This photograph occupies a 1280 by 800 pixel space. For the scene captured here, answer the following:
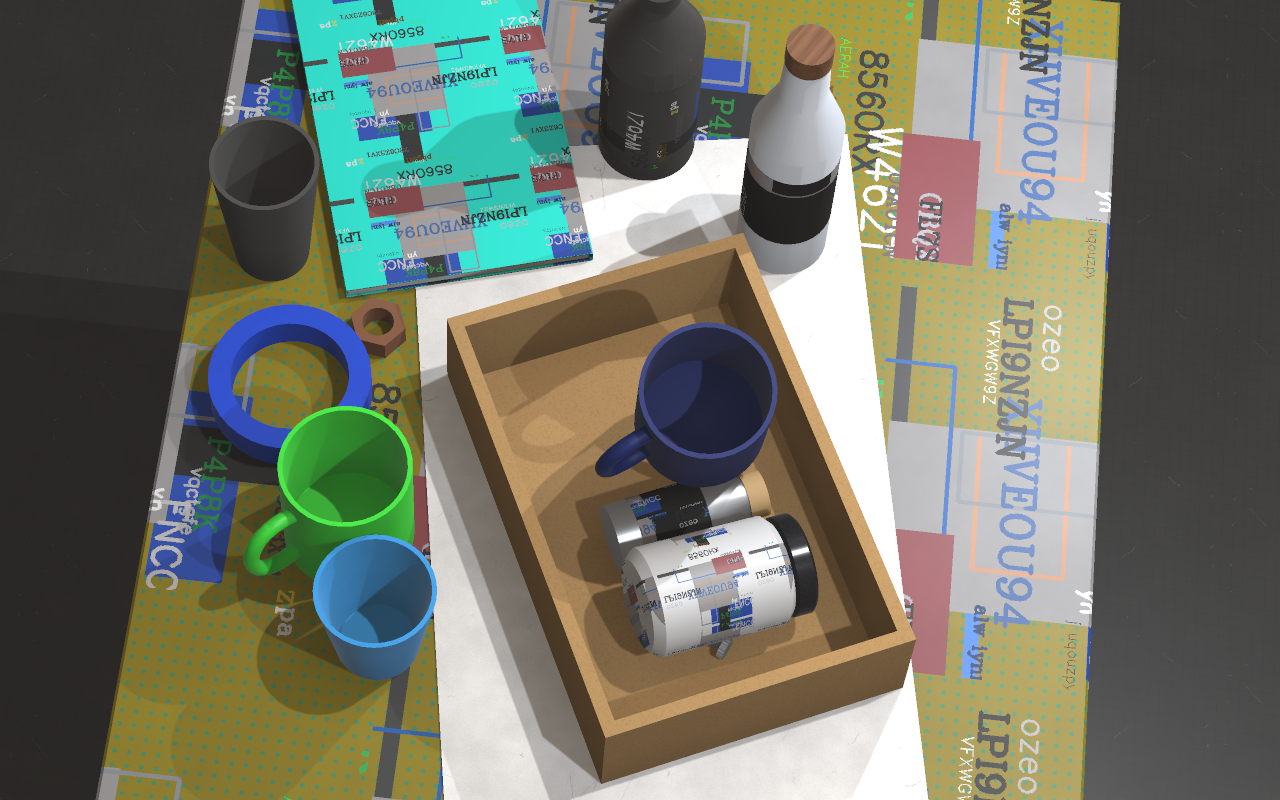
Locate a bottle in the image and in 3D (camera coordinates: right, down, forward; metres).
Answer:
[793,158], at (0.096, -0.151, 2.238)

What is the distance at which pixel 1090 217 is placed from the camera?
2397mm

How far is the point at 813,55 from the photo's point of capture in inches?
85.44

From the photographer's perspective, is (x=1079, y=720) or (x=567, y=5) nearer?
(x=1079, y=720)

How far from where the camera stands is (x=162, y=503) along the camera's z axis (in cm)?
226.9

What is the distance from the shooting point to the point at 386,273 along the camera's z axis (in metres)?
2.341

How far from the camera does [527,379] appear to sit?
91.21 inches

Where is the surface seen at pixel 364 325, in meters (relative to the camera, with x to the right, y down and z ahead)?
(-0.180, -0.049, 2.331)

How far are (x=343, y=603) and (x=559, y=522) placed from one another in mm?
151

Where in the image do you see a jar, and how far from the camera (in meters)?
(719,583), 2.172 meters

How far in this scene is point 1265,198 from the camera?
10.359 feet

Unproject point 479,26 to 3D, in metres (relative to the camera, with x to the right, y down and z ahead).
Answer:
(-0.109, -0.254, 2.433)

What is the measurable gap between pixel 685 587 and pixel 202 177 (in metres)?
1.082

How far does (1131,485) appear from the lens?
3.020 m

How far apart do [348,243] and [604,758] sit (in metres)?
0.411

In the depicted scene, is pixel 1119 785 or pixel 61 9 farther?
pixel 61 9

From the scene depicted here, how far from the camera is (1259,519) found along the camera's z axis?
9.878 ft

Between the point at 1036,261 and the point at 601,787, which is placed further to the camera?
the point at 1036,261

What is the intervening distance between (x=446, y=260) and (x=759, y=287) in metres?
0.217
